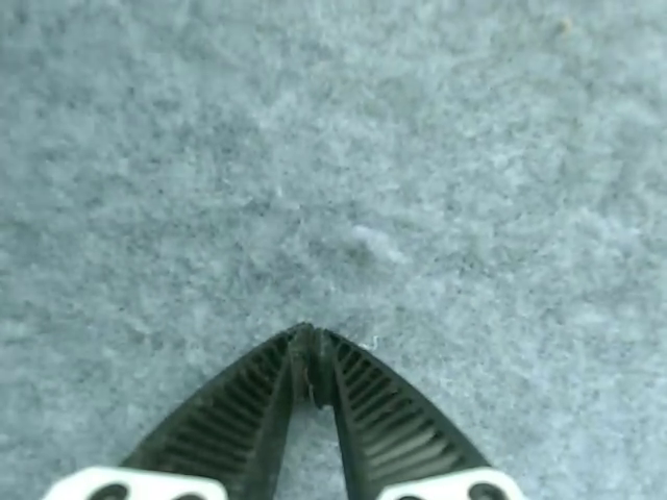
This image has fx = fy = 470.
Seen from the camera, the spot at pixel x=503, y=204 lies at a depth of 0.122 m.
The range from the camera to the spot at pixel x=468, y=43 is 0.120 m.
Measured from the camera, the spot at pixel x=137, y=118 is 0.115 m away.
The spot at pixel x=188, y=210 has a depth from the camera of 0.116 m.
The spot at pixel x=359, y=297 has a depth from the camera of 0.120 m.
